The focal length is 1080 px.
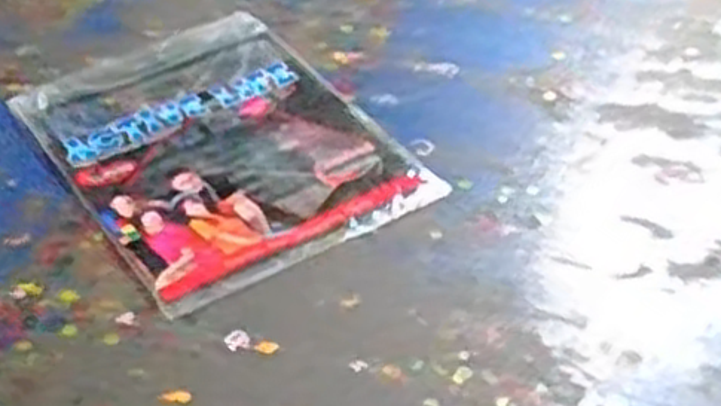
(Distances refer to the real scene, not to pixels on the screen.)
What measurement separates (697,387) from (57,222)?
416 millimetres

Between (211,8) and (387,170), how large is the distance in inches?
9.42

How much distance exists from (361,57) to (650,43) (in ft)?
0.74

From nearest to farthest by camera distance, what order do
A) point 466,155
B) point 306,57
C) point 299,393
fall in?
point 299,393
point 466,155
point 306,57

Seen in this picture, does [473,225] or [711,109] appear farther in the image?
[711,109]

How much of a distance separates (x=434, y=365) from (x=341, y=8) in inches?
15.01

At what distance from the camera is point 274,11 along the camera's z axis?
0.91 metres

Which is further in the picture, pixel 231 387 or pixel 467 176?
pixel 467 176

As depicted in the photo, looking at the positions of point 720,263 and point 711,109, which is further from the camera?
point 711,109

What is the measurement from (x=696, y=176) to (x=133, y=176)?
0.39 metres

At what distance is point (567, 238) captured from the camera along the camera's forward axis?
72.1cm

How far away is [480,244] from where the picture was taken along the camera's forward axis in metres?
0.72

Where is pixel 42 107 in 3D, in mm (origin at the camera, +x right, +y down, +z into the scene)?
(-244, -74, 812)

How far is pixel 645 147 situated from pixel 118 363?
1.317 feet

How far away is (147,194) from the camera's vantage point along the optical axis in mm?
747

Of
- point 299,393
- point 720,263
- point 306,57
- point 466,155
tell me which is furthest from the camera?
point 306,57

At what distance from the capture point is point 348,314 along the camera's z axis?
668 millimetres

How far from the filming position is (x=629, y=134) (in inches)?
31.48

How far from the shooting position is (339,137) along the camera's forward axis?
79.5 cm

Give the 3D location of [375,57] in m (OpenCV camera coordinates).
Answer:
(0.011, -0.115, 0.868)

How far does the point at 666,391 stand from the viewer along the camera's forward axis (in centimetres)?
63.3

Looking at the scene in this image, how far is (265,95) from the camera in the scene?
834mm

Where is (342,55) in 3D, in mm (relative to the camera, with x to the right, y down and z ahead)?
(-15, -117, 872)
